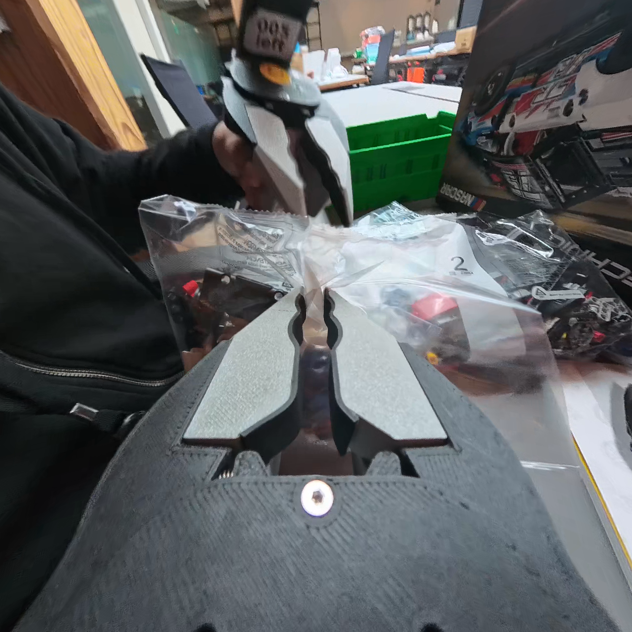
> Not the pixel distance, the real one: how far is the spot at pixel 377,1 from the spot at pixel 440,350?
The straight-line distance between the spot at pixel 377,1 and the spot at pixel 440,350 is 7399 mm.
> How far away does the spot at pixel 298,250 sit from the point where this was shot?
The spot at pixel 298,250 appears at a camera distance of 143 mm.
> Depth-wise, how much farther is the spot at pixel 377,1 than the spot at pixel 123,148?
Along the optical axis, the spot at pixel 377,1 is offset behind the spot at pixel 123,148 by 4085 mm.
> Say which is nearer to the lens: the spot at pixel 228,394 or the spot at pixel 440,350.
In the depth comparison of the spot at pixel 228,394 and the spot at pixel 440,350, the closer one is the spot at pixel 228,394.
